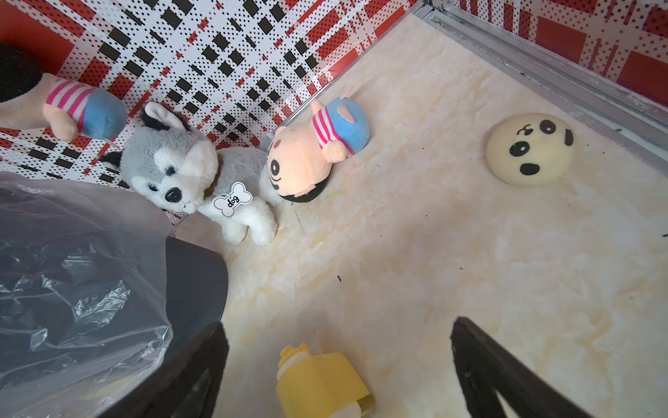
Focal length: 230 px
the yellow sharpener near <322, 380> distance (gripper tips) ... 15.5 centimeters
